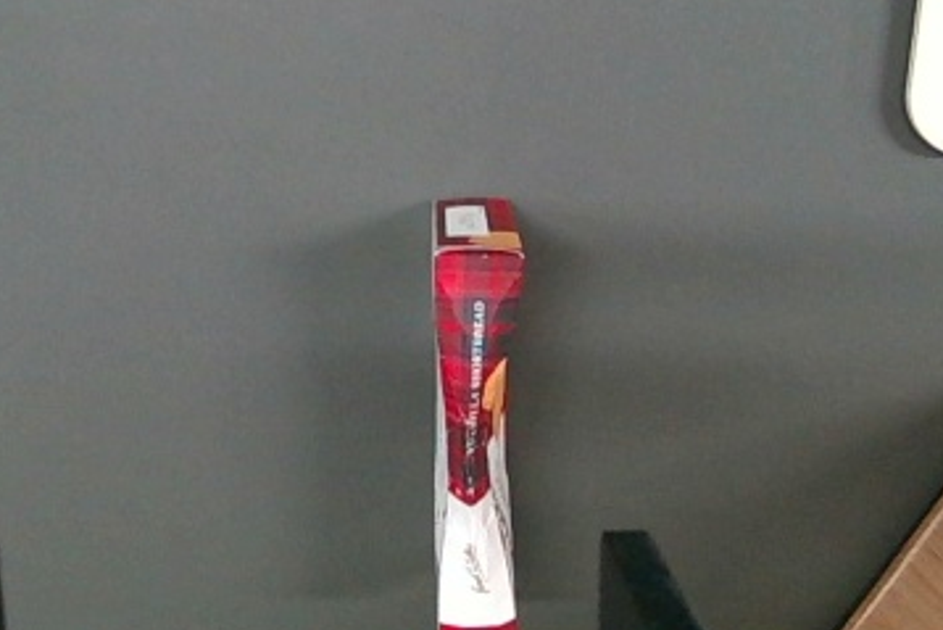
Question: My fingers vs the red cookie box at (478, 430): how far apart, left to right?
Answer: 64mm right

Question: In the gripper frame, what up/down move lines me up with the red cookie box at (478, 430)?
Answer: 97mm down

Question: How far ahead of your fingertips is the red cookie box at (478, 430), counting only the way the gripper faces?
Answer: 297mm

